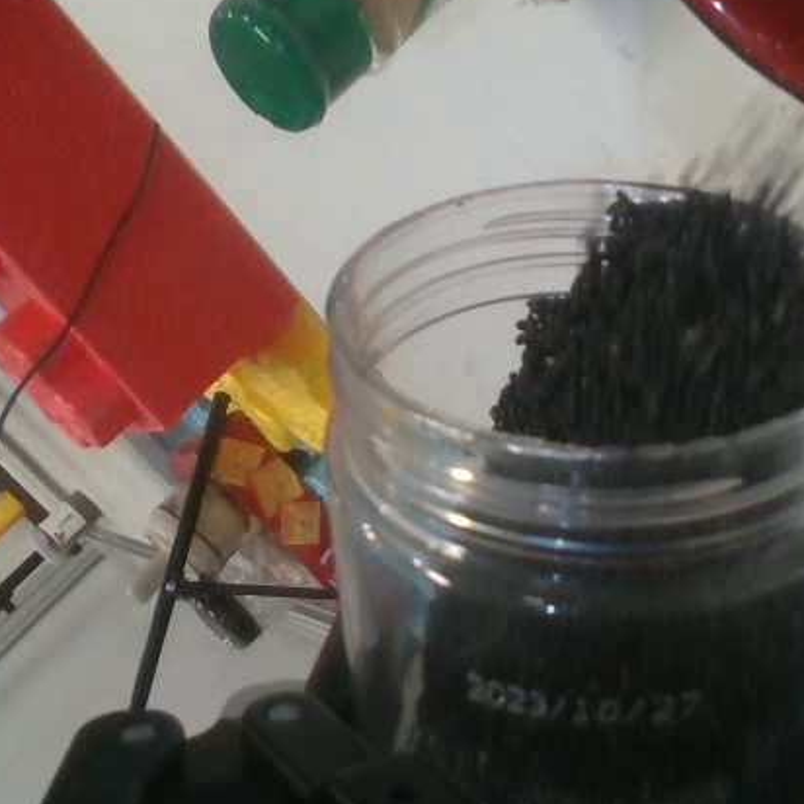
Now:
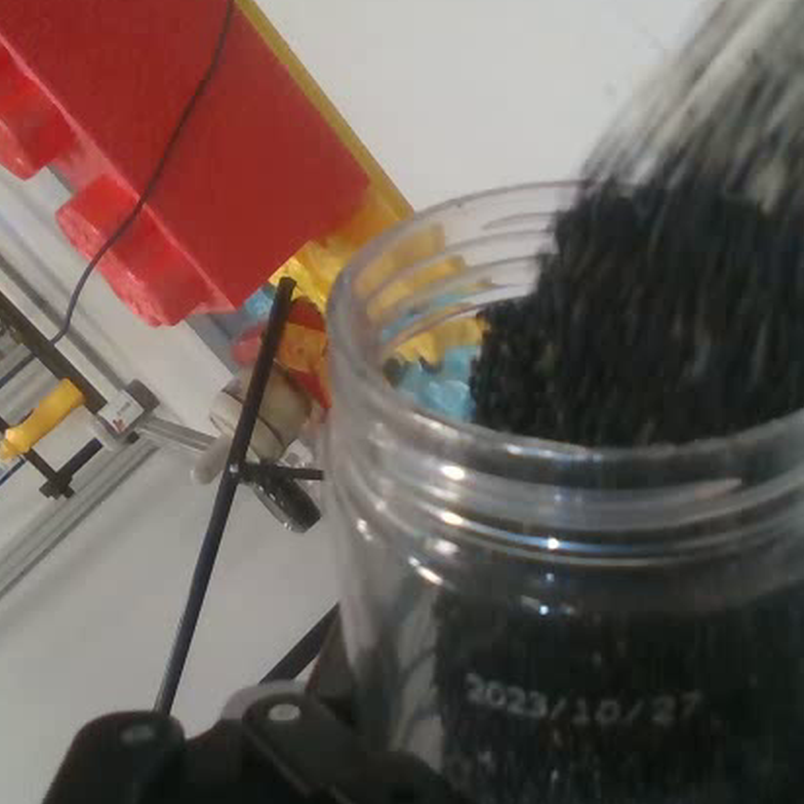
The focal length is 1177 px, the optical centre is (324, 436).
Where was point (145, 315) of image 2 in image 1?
[75, 436]
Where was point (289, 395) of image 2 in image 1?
[227, 509]
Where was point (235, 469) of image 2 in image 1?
[171, 587]
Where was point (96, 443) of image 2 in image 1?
[37, 557]
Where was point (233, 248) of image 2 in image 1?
[161, 369]
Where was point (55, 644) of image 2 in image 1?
out of view
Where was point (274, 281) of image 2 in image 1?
[209, 396]
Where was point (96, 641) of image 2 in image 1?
[41, 759]
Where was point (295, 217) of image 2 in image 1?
[224, 337]
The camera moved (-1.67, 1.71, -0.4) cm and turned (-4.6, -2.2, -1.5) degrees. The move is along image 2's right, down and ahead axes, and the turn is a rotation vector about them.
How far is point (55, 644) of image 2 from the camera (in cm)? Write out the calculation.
In image 1: out of view, so can't triangulate
Depth ≈ 244.0 cm
